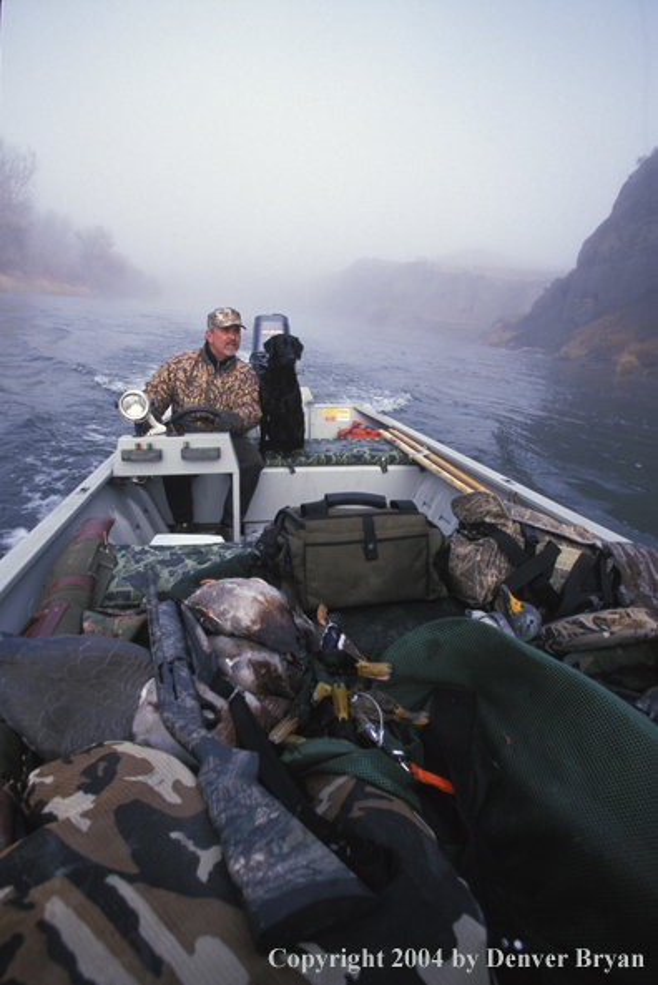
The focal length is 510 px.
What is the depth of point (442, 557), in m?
1.276
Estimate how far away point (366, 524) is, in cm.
121.8
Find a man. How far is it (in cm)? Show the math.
Position in the image: (218, 394)
Opposite edges: (211, 311), (225, 537)
Span in pixels = sqrt((225 - 211)^2 + (537 - 311)^2) = 226 px
Actual span: about 91.4 cm
Depth = focal length * actual span / span in pixels = 510 * 91.4 / 226 = 206.3 cm
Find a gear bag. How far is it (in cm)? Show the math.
Position in the image: (353, 552)
Opposite edges: (256, 548), (437, 555)
Span in pixels = sqrt((437 - 256)^2 + (555 - 548)^2) = 181 px
Actual span: about 42.9 cm
Depth = focal length * actual span / span in pixels = 510 * 42.9 / 181 = 120.9 cm
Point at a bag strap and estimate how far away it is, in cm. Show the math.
Position in the image: (296, 801)
Opposite edges: (211, 680), (384, 887)
Span in pixels = sqrt((384 - 211)^2 + (887 - 680)^2) = 270 px
Actual span: about 34.5 cm
Depth = focal length * actual span / span in pixels = 510 * 34.5 / 270 = 65.2 cm
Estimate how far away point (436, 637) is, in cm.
94.7
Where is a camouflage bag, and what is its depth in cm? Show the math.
Position in the image: (529, 558)
Opposite edges: (452, 534), (628, 597)
Span in pixels = sqrt((628 - 452)^2 + (597 - 534)^2) = 187 px
Actual span: about 44.6 cm
Depth = focal length * actual span / span in pixels = 510 * 44.6 / 187 = 121.6 cm
